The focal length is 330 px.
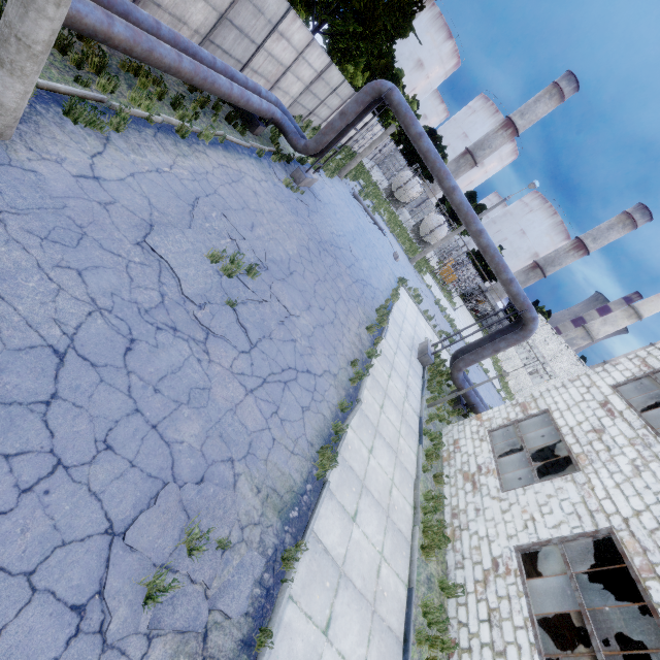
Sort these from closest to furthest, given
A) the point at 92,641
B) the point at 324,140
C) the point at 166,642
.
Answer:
1. the point at 92,641
2. the point at 166,642
3. the point at 324,140

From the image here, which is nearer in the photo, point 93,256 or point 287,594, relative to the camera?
point 287,594

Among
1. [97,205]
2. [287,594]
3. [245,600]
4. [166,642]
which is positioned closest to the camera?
[166,642]

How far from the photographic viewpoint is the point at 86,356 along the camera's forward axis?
14.1 feet

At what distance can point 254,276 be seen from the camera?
27.4ft

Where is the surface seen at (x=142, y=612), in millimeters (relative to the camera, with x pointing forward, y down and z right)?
(3479, 2973, -1973)

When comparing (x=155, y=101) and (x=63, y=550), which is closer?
(x=63, y=550)

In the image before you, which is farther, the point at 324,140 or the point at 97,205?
the point at 324,140

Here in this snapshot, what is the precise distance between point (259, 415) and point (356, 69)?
23.4m

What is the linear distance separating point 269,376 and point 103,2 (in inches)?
340

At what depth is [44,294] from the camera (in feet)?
14.0

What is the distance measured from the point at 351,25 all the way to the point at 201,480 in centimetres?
2215

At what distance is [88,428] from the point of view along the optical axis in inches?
154

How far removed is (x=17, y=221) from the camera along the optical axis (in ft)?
14.6

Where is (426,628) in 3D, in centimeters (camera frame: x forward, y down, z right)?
(685, 619, 200)

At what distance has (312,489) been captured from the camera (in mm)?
6289

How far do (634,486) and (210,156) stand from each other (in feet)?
45.2

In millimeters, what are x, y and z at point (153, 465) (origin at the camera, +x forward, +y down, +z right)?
(4273, 1756, -2290)

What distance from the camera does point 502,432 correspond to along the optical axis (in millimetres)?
12797

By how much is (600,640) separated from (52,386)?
19.6 meters

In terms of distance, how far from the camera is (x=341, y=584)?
571 cm

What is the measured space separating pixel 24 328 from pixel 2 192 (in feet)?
6.97

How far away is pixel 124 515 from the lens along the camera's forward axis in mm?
3771
